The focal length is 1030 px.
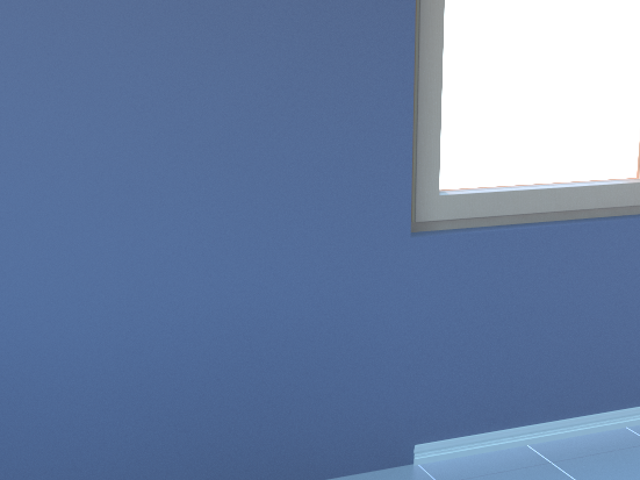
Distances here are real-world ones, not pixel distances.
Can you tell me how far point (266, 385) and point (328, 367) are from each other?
187mm

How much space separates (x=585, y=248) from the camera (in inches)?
125

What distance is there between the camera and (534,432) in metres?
3.25

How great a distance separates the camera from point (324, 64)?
2761 mm

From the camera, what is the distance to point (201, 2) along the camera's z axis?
2617 mm

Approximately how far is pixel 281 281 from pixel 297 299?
72mm

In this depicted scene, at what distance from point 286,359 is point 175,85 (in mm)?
811

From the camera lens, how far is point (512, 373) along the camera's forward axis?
318cm

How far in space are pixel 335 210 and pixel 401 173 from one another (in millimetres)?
220

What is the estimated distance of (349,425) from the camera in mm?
3011

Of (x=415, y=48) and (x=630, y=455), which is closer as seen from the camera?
(x=415, y=48)

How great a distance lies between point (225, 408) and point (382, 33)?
111cm

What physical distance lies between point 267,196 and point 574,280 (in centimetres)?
105

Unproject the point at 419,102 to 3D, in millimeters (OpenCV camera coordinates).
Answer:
(284, -387, 2926)

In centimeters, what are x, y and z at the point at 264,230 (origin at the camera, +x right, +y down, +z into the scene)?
(-15, -2, 280)

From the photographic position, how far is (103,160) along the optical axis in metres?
2.61

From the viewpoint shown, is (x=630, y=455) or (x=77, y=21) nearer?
(x=77, y=21)

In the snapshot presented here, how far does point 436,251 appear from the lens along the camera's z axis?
299 centimetres

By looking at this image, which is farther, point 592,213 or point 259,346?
point 592,213

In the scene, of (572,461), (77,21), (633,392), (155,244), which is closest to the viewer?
(77,21)

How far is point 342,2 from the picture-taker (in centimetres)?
274

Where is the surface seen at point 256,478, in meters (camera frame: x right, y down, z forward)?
(-0.18, 0.68, 2.94)

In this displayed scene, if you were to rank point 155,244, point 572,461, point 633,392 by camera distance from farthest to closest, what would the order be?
point 633,392 → point 572,461 → point 155,244
